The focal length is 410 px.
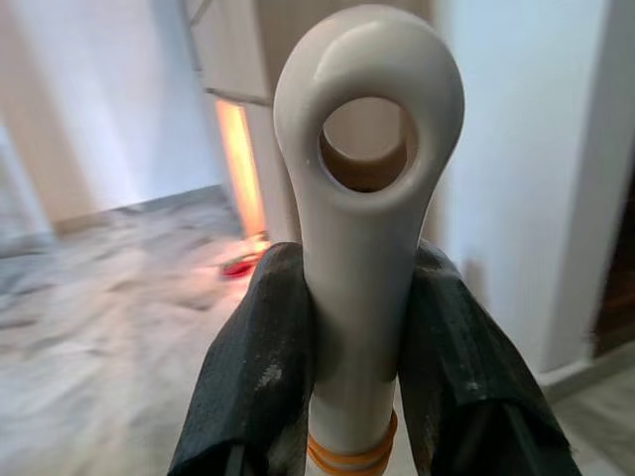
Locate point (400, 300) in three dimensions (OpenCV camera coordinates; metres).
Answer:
(0.015, 0.012, 0.074)

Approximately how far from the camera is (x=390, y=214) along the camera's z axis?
0.205ft

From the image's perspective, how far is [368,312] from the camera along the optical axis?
7.2cm

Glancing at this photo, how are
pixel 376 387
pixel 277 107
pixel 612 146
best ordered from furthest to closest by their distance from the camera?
1. pixel 612 146
2. pixel 376 387
3. pixel 277 107

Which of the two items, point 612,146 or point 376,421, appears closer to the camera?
point 376,421

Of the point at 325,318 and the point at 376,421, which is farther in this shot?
the point at 376,421

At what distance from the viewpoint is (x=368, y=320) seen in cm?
7.3

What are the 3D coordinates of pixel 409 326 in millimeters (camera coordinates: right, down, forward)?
(17, 17, 78)

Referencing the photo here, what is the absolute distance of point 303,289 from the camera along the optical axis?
0.073 meters

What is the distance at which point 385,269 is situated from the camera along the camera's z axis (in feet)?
0.222

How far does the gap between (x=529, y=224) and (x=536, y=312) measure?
0.216 metres

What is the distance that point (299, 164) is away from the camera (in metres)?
0.063

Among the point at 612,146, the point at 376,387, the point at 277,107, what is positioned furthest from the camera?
the point at 612,146

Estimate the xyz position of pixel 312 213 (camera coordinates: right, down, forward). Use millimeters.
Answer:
(-1, -4, 66)

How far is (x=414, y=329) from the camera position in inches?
2.95

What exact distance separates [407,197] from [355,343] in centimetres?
3.0

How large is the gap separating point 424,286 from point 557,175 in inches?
35.07

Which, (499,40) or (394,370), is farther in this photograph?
(499,40)

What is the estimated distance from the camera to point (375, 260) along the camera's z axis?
0.066 meters

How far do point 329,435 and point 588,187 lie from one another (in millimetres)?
892

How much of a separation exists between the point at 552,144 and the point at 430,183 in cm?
89.7

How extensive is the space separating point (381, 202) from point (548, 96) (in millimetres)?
910

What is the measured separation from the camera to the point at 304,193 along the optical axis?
0.214 ft
